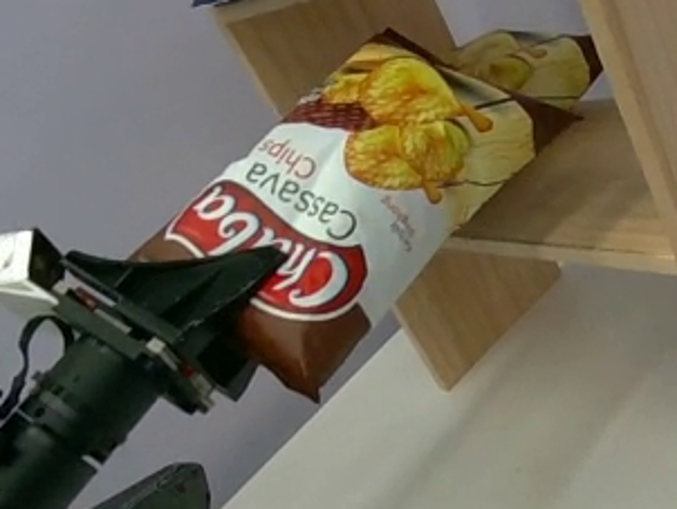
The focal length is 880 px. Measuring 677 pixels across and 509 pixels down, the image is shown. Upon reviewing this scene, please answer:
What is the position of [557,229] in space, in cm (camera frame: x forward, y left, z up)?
(61.4, -15.4, 1.8)

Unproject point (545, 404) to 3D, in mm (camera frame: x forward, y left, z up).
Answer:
(804, -195, -141)

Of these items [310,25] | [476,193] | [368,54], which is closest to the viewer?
[476,193]

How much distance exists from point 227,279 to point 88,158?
437 millimetres

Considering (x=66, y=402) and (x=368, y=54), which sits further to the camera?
(x=368, y=54)

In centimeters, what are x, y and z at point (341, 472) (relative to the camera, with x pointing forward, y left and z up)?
(88.7, -0.3, -22.2)

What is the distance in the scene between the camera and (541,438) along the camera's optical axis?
0.767 m

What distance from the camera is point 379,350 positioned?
105.1cm

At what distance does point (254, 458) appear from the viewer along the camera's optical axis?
101.2 centimetres

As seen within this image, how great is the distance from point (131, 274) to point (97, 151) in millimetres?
413

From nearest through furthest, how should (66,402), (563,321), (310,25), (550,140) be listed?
1. (66,402)
2. (550,140)
3. (310,25)
4. (563,321)

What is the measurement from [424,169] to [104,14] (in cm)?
49.3

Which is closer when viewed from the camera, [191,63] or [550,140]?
[550,140]

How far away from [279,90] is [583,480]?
41.7 cm

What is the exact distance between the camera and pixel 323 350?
498 mm

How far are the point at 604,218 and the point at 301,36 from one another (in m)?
0.325

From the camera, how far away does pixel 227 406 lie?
995 millimetres

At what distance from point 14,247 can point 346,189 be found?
0.653 feet

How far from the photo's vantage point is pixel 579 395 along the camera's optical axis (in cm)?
78.9

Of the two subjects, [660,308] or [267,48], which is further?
[660,308]

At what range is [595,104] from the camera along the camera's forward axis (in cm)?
76.0

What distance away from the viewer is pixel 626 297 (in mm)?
879

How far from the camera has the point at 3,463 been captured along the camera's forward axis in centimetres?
48.2
